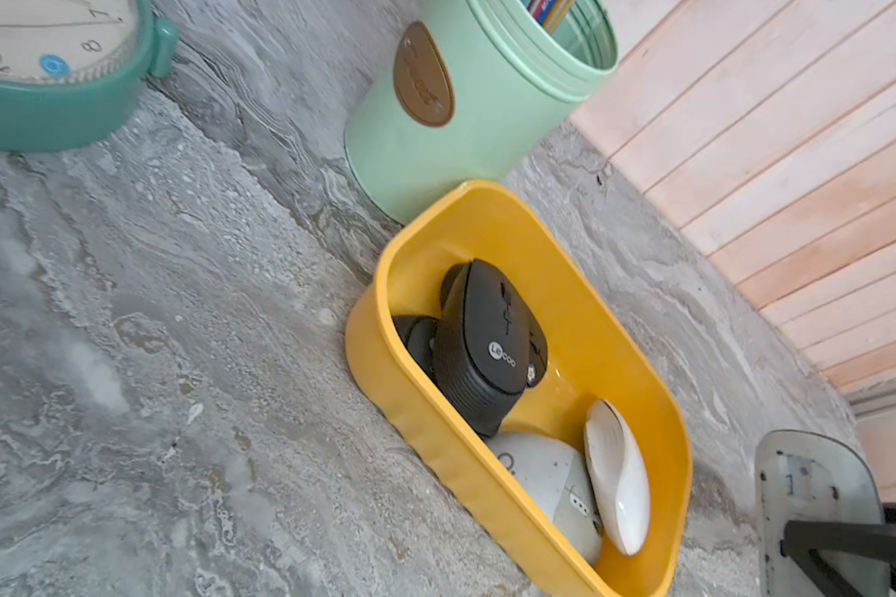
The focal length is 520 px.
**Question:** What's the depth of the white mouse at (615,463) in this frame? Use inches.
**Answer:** 12.5

